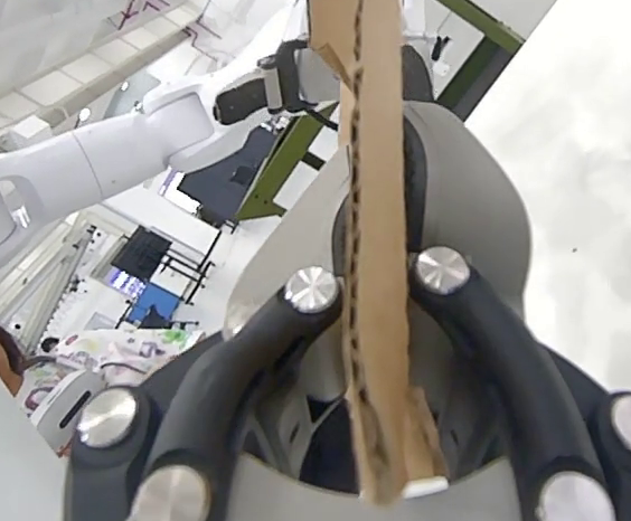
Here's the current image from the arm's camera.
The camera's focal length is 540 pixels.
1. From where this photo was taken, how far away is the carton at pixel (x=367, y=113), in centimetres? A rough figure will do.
~9 centimetres.
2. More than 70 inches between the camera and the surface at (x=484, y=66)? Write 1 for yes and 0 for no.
0
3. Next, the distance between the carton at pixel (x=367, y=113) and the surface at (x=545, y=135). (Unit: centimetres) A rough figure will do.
~49 centimetres.
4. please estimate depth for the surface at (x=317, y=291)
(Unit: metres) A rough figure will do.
~0.09 metres.
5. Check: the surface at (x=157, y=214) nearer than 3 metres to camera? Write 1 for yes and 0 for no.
0
